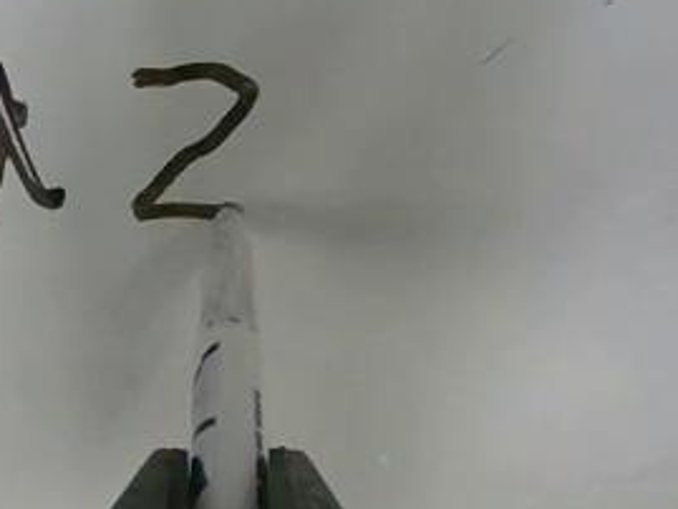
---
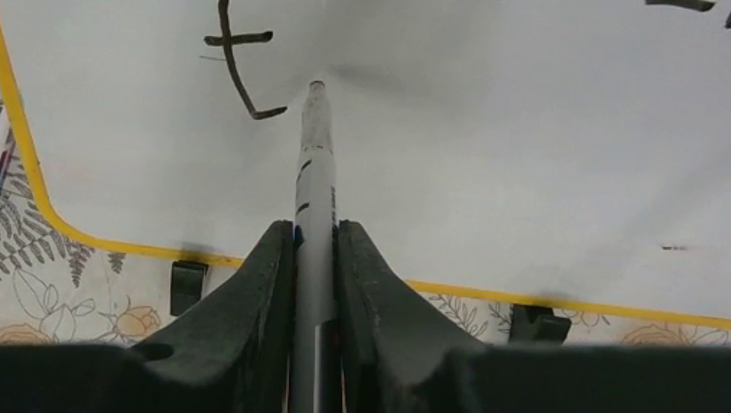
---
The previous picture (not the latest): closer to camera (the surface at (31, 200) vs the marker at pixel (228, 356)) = marker at pixel (228, 356)
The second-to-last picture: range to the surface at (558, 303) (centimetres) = 21
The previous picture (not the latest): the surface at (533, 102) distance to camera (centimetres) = 18
